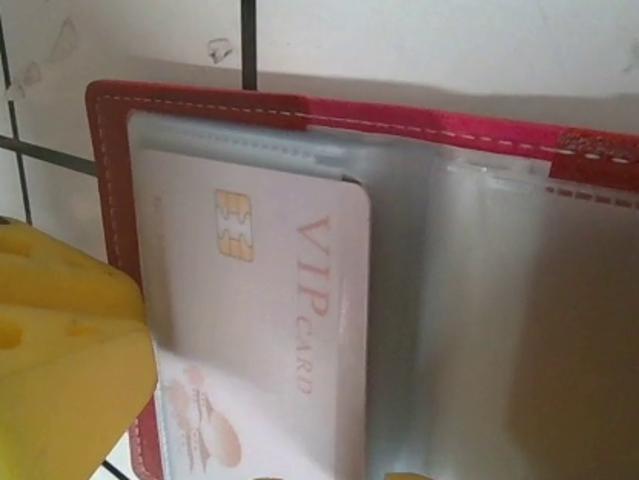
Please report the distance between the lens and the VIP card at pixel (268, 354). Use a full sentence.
The VIP card at pixel (268, 354) lies at roughly 0.10 meters from the camera.
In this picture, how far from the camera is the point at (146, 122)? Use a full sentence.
The point at (146, 122) lies at roughly 0.12 meters from the camera.
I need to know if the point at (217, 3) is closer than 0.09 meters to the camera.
No.
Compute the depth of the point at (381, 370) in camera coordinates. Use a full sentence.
The distance from the camera to the point at (381, 370) is 0.09 meters.
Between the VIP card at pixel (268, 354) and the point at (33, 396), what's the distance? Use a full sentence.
In the real scene, the VIP card at pixel (268, 354) and the point at (33, 396) are separated by 0.04 meters, point to point.
